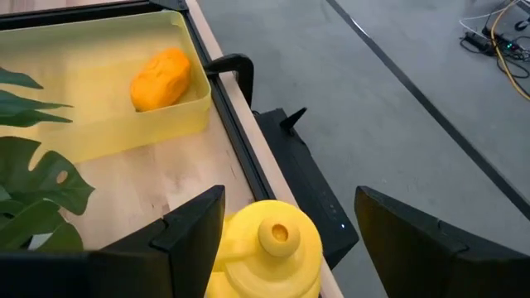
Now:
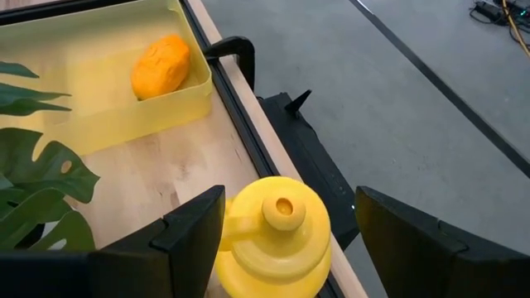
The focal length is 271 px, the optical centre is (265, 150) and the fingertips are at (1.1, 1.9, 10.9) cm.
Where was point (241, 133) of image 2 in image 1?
[236, 149]
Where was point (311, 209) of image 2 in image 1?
[305, 236]
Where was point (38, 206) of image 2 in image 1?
[33, 218]
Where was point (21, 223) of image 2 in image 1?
[15, 235]
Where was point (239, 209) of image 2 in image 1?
[235, 231]
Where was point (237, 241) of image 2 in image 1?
[231, 262]
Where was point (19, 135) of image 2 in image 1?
[17, 144]
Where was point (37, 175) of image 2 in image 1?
[33, 185]
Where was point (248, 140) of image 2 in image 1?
[243, 156]
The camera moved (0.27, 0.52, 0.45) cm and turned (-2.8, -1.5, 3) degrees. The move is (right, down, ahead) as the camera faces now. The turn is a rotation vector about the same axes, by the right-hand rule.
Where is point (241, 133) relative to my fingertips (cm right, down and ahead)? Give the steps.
Match in image 1: (236, 149)
Lens distortion: small
With the camera's turn undone = (236, 149) rotated by (2.8, 1.5, -3) degrees = (243, 137)
Disparity in y = 137 - 133 = 4 px, too small to triangulate
Estimated depth ≈ 34.5 cm
Right of the camera = (x - centre x) * depth / focal length = (241 - 265) * 34.5 / 271 = -3.1 cm
Down from the camera = (y - centre y) * depth / focal length = (133 - 150) * 34.5 / 271 = -2.2 cm
Offset = (right, down, depth) - fingertips = (-3.1, -2.2, 34.5) - (1.1, 1.9, 10.9) = (-4.2, -4.1, 23.6) cm
Between the fingers? no
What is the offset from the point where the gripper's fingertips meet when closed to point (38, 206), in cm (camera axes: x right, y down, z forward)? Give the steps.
Match in image 1: (33, 218)
Lens distortion: small
With the camera's turn undone = (33, 218) rotated by (2.8, 1.5, -3) degrees = (51, 214)
Disparity in x = 51 - 38 = 13 px
Pixels from centre = 51 - 265 = -214 px
Depth = (focal length * move right - pixels from centre * move ahead) / disparity = (271 * 0.27 - (-214) * 0.45) / 13 = (73.17 - (-96.3)) / 13 = 169.47 / 13 = 13.0 cm
Right of the camera ≈ -11.0 cm
Down from the camera ≈ 2.8 cm
Offset = (right, down, depth) - fingertips = (-11.0, 2.8, 13.0) - (1.1, 1.9, 10.9) = (-12.1, 0.9, 2.1) cm
Between the fingers? no
